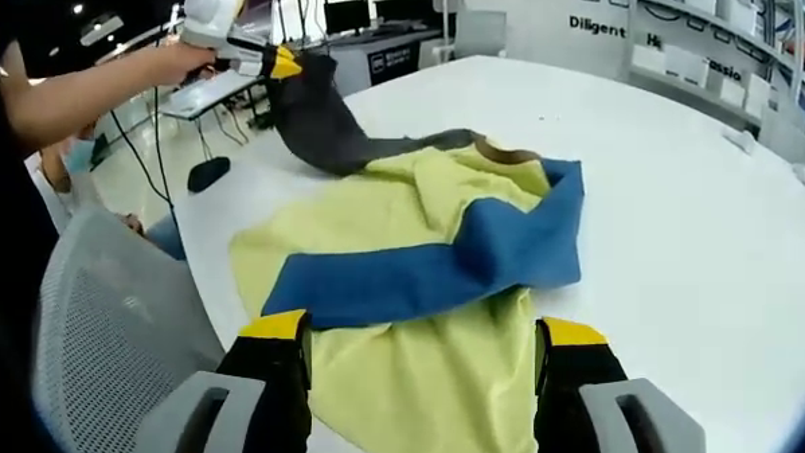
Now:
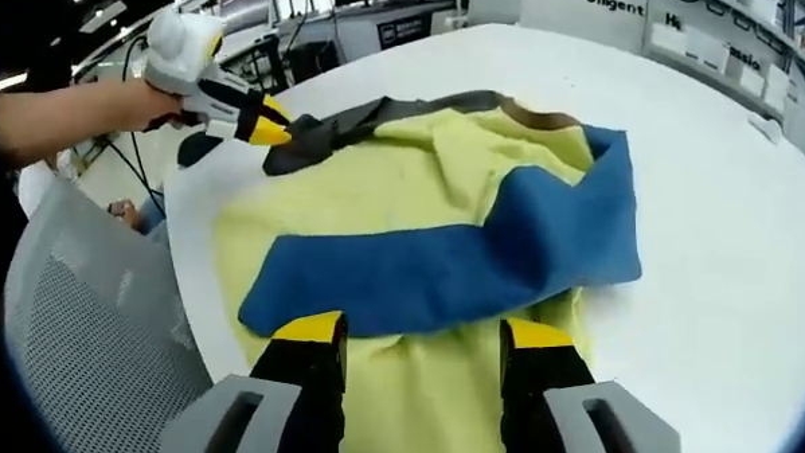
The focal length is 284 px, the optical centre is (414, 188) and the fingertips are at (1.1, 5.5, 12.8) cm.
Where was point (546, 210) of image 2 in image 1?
[496, 231]
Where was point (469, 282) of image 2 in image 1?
[439, 285]
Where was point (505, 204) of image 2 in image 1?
[467, 228]
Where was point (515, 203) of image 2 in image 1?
[474, 227]
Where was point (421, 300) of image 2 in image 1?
[402, 298]
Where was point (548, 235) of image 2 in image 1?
[496, 250]
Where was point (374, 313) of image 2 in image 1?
[367, 309]
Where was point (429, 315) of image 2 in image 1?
[408, 308]
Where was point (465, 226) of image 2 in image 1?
[438, 244]
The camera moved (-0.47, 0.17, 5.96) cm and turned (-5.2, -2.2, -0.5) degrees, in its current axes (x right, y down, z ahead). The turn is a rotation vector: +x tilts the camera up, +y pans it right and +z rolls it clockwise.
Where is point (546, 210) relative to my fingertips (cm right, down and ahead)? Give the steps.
Match in image 1: (496, 231)
Lens distortion: too large to triangulate
Depth: about 14.7 cm
Right of the camera: about 7.4 cm
Down from the camera: about 1.2 cm
From the fingertips = (right, down, depth) - fingertips = (7.4, 1.2, 14.7) - (1.1, 5.5, 12.8) = (6.3, -4.3, 1.9) cm
Between the fingers? no
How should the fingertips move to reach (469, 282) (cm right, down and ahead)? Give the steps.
Match in image 1: (439, 285)
Lens distortion: small
Corrected for the turn = (439, 285) rotated by (5.2, 2.2, 0.5) degrees = (449, 258)
Shift in y = 258 - 282 = -24 px
Pixels from centre = 258 - 188 = 70 px
Depth = (focal length * move down - pixels from centre * move ahead) / shift = (284 * 0.17 - 70 * 5.96) / (-24) = (48.28 - 417.2) / (-24) = -368.92 / (-24) = 15.4 cm
Right of the camera: about 3.1 cm
Down from the camera: about 5.4 cm
From the fingertips = (right, down, depth) - fingertips = (3.1, 5.4, 15.4) - (1.1, 5.5, 12.8) = (2.0, -0.1, 2.6) cm
Between the fingers? no
